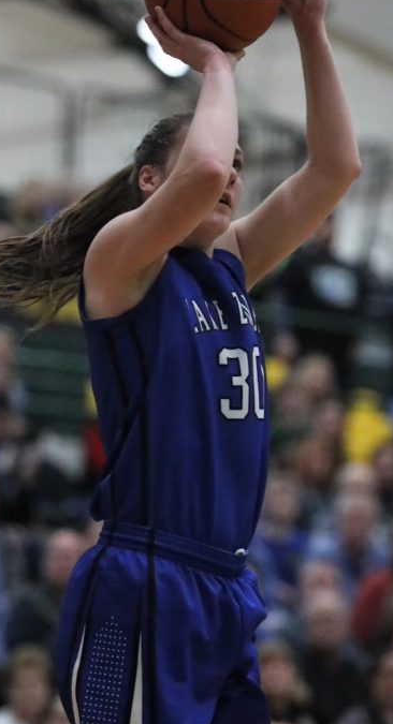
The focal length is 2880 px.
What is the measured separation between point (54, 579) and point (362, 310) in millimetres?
9825

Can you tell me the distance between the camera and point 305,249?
22187mm

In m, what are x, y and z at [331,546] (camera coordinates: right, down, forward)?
(0.69, 0.94, 14.76)

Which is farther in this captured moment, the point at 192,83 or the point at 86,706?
the point at 192,83

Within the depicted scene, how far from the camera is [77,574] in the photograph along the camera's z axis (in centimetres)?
587

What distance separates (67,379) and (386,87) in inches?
250

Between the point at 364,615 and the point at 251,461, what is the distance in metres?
7.89

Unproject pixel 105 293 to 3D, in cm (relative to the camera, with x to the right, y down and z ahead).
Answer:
(-18, -14, 578)

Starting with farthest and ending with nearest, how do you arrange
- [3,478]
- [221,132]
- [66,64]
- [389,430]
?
1. [66,64]
2. [389,430]
3. [3,478]
4. [221,132]

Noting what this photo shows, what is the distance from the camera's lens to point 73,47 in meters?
32.4

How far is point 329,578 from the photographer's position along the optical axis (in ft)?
44.5

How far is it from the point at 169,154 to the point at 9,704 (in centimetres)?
583

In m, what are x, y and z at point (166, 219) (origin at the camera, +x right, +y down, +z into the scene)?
(-0.06, -0.27, 5.46)

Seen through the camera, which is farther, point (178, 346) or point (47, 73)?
point (47, 73)

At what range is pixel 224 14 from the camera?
19.1 feet

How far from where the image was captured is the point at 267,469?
241 inches

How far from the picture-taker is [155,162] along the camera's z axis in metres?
5.98

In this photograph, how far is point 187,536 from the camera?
5715 millimetres

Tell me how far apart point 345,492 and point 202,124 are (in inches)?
402

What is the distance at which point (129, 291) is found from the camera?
5.76 m

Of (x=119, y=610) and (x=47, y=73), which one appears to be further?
(x=47, y=73)

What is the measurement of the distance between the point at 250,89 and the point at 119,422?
18.9 meters

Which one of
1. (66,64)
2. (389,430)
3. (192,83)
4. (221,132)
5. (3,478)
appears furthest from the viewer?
(66,64)
